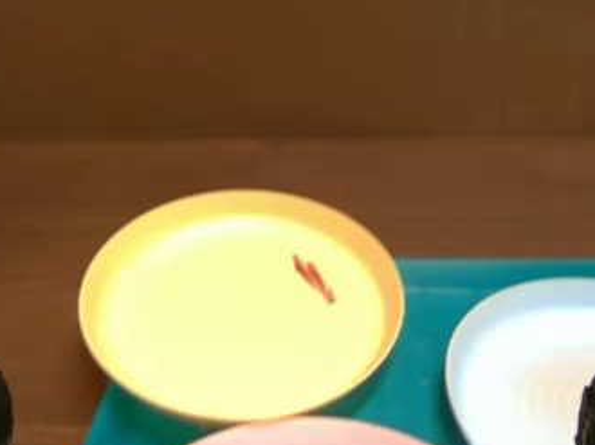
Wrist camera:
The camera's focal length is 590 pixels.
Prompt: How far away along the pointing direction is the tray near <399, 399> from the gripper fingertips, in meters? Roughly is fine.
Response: 0.16 meters

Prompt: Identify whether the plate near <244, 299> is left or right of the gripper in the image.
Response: Left

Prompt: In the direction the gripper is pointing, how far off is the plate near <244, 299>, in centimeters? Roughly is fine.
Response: 22 centimeters

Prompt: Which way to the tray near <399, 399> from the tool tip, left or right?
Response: Right

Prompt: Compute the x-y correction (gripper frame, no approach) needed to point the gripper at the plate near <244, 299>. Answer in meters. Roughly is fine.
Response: 0.03 meters to the left, 0.15 meters down

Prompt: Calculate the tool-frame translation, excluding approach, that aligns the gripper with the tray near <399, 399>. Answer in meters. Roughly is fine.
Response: 0.05 meters to the right, 0.16 meters down

